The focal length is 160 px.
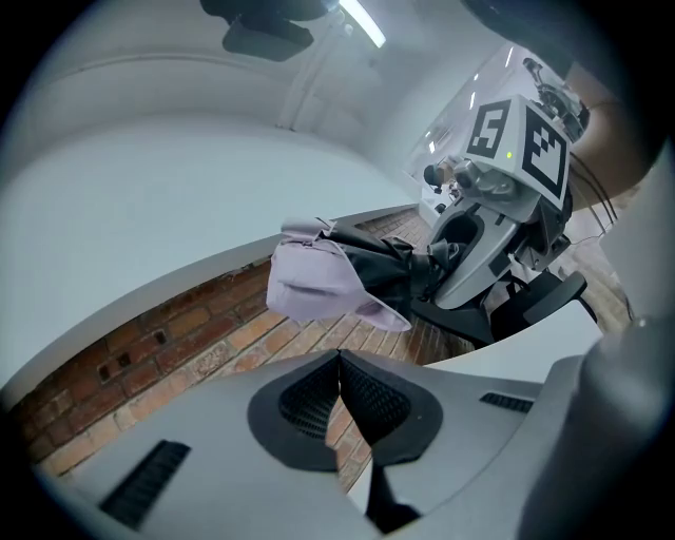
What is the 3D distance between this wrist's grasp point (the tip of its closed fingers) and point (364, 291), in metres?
0.04

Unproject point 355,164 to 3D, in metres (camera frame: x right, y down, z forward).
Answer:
(0.212, -1.219, 1.574)

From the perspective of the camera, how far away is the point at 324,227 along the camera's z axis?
14.8 cm

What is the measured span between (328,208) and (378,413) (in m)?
0.70

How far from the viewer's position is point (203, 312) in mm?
334

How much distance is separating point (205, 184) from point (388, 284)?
0.62 metres

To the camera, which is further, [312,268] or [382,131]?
[382,131]

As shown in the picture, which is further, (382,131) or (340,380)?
(382,131)

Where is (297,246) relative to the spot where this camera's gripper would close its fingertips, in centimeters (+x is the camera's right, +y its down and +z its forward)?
(-4.3, -7.7, 3.0)

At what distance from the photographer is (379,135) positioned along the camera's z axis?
2158 millimetres

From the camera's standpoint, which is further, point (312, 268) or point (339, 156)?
point (339, 156)

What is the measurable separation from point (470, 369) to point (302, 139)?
1.95 metres

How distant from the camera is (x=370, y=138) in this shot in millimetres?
2236

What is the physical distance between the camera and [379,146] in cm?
225.1

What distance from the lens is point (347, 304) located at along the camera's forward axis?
12.1 centimetres

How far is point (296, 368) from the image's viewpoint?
0.08 m

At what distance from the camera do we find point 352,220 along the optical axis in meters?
0.81

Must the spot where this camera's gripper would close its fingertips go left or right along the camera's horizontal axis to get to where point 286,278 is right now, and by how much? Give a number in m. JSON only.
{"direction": "left", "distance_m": 0.048}

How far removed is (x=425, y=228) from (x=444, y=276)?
7.575 feet

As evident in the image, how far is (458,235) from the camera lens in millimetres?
142

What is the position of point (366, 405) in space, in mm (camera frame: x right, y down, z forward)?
(17, 78, 77)

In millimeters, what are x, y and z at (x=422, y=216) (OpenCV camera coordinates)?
(1363, -894, 2289)

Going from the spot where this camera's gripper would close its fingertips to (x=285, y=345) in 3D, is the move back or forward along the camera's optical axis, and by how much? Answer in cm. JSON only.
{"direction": "forward", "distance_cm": 29.4}

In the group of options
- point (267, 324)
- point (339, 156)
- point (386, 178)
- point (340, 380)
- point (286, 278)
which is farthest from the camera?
point (386, 178)

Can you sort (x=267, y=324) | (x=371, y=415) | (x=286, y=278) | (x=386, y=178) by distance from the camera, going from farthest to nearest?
(x=386, y=178) > (x=267, y=324) > (x=286, y=278) > (x=371, y=415)

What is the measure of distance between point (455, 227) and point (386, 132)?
3.10m

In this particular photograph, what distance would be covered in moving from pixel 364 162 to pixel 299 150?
131.1cm
